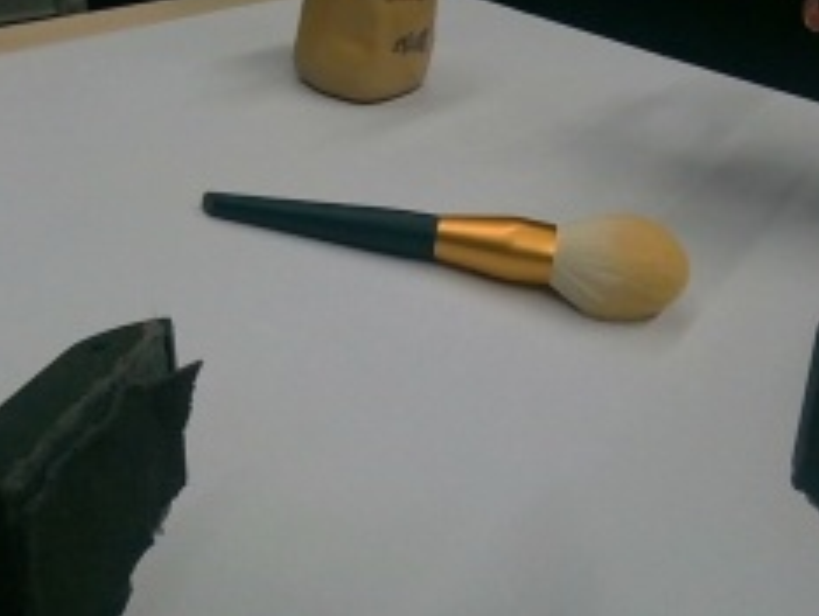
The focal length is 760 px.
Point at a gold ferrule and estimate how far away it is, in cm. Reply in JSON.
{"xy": [498, 246], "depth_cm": 29.5}
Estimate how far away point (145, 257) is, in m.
0.284
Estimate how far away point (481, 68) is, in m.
0.503
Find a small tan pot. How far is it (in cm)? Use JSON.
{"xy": [365, 40], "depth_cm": 40.9}
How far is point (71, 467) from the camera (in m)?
0.069
